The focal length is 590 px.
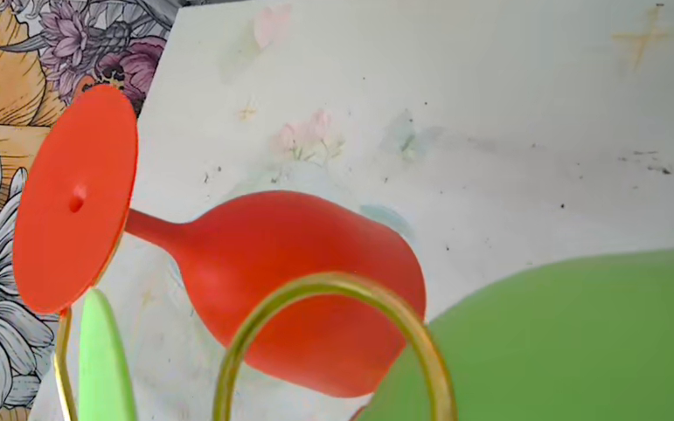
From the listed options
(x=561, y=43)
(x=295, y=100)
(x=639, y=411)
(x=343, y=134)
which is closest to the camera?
(x=639, y=411)

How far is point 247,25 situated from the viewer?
65.6 cm

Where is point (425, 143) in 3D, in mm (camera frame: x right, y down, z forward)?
(58, -47, 488)

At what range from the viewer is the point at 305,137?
557 millimetres

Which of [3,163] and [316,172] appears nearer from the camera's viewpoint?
[316,172]

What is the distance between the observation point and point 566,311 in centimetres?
14.1

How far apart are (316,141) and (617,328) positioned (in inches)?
16.77

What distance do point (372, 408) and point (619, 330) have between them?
4.9 cm

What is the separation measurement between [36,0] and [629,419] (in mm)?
726

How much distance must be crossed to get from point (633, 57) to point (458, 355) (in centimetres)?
34.4

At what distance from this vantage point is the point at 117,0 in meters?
0.741

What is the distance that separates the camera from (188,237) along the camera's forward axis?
0.223 metres

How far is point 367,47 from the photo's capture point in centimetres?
54.7

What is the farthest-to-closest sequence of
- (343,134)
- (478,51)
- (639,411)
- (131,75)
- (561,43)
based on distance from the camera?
(131,75) > (343,134) > (478,51) > (561,43) > (639,411)

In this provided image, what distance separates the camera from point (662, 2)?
1.408ft

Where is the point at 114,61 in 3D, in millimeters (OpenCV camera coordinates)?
(-302, -192, 755)

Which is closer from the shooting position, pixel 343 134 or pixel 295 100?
pixel 343 134

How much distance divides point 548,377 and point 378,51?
0.438m

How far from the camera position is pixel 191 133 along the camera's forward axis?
0.661m

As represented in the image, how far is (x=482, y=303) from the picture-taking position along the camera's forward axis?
147 millimetres

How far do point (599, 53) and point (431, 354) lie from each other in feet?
1.162

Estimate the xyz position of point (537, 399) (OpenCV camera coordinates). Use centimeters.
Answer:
(3.4, 3.3, 12.9)

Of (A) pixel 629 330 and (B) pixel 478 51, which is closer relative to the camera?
(A) pixel 629 330
